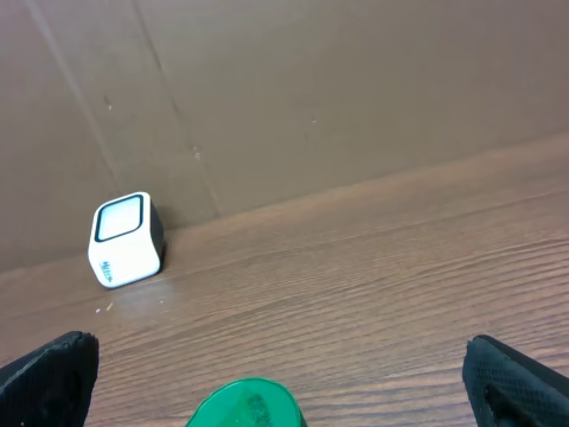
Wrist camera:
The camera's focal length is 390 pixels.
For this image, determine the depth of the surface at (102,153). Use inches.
Close to 24 in.
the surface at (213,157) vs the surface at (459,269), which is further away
That would be the surface at (213,157).
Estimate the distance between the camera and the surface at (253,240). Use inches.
The camera is 22 in from the surface at (253,240).
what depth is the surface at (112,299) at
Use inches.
The depth is 20 in.
